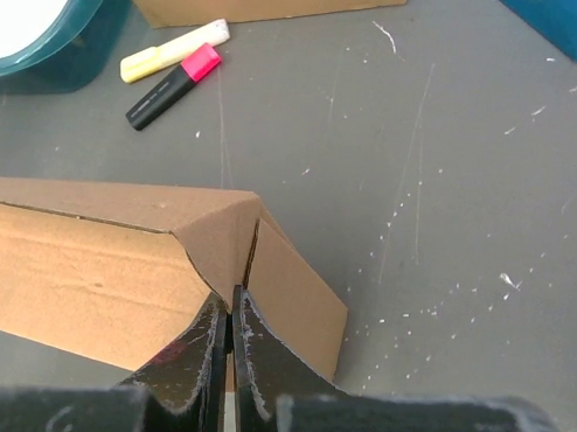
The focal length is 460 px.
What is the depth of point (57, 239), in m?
0.190
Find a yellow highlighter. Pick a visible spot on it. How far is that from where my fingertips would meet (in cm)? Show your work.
Where the fingertips would meet: at (232, 299), depth ≈ 14.9 cm
Yellow highlighter: at (154, 58), depth ≈ 45.0 cm
Forward = object depth − fingertip depth = 45.0 − 14.9 = 30.1 cm
Right of the fingertips ≈ -8.4 cm
Down from the fingertips ≈ -19.6 cm
Straight-line distance = √(forward² + right² + down²) = √(30.1² + (-8.4)² + (-19.6)²) = 36.9 cm
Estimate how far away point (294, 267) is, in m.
0.202
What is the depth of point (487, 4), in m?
0.352
